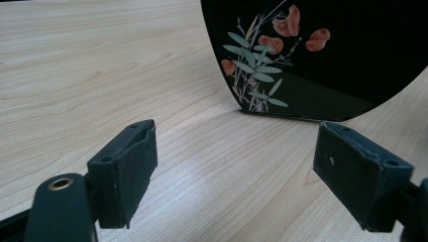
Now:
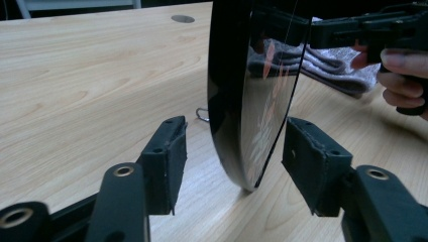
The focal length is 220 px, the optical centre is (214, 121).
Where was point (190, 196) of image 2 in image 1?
[238, 152]
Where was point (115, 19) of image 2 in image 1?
[150, 0]
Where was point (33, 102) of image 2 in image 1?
[92, 69]
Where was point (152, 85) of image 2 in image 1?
[193, 59]
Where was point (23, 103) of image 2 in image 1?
[84, 70]
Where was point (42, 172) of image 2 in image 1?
[111, 126]
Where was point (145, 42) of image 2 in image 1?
[181, 22]
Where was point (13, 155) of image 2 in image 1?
[85, 111]
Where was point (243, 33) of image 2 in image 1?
moved
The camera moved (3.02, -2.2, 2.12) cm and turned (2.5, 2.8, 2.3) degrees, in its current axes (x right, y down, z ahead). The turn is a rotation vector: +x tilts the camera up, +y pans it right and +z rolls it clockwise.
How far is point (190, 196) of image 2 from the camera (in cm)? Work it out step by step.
Match in image 1: (238, 152)
Lens distortion: small
Corrected for the turn = (238, 152) rotated by (-2.5, -2.8, -2.3) degrees = (229, 161)
Parallax in x = 229 - 190 = 39 px
Pixels from centre = 229 - 214 = 15 px
Depth = (focal length · move right - pixels from centre · move ahead) / parallax = (220 · 3.02 - 15 · 2.12) / 39 = (664.4 - 31.8) / 39 = 632.6 / 39 = 16.2 cm
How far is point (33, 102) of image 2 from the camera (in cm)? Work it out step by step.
Match in image 1: (92, 69)
Lens distortion: small
Corrected for the turn = (92, 69) rotated by (-2.5, -2.8, -2.3) degrees = (77, 83)
Parallax in x = 77 - 33 = 44 px
Pixels from centre = 77 - 214 = -137 px
Depth = (focal length · move right - pixels from centre · move ahead) / parallax = (220 · 3.02 - (-137) · 2.12) / 44 = (664.4 - (-290.44)) / 44 = 954.84 / 44 = 21.7 cm
